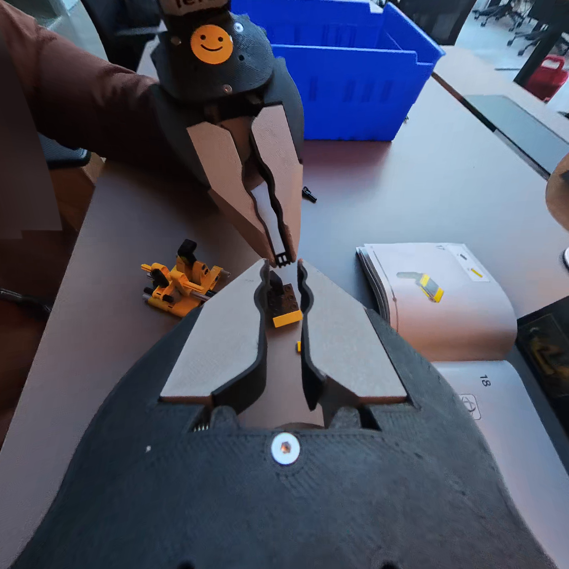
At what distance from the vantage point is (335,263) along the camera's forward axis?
0.24 meters

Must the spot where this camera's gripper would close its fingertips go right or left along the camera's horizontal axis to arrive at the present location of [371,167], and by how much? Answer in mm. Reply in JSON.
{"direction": "right", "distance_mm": 119}

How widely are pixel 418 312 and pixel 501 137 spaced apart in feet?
1.38

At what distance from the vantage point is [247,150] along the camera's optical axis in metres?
0.19

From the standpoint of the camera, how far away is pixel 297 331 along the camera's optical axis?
199mm

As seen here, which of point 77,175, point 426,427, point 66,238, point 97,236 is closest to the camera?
point 426,427

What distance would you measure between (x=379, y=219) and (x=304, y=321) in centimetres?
22.3

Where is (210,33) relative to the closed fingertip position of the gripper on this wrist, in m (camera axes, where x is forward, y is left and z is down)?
(-0.003, 0.046, -0.144)

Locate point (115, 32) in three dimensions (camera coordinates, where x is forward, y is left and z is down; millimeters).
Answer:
(834, 590, -879)

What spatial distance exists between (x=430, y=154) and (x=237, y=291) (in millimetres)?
389

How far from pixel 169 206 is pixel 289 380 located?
8.77 inches

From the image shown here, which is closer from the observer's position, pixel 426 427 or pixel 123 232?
pixel 426 427

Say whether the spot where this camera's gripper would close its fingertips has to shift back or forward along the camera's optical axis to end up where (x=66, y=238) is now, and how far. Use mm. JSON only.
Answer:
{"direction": "forward", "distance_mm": 127}

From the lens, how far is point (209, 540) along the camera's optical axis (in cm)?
3.9

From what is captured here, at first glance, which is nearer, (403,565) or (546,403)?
(403,565)

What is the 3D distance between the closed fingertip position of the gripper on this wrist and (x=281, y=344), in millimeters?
74

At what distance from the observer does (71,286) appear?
0.21 metres

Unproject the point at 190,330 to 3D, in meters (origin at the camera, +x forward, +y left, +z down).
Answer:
(0.084, 0.033, 0.016)

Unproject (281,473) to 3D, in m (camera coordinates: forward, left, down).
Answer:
(0.046, 0.001, 0.037)

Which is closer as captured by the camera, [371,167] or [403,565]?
[403,565]

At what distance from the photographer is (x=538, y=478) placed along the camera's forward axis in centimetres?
15.3

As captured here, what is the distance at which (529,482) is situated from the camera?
0.15 meters

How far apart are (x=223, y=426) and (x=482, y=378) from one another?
0.21 m

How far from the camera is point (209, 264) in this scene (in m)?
0.23

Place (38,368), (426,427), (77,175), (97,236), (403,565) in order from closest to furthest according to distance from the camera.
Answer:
(403,565) → (426,427) → (38,368) → (97,236) → (77,175)

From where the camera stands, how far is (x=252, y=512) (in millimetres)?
41

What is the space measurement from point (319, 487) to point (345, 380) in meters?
0.03
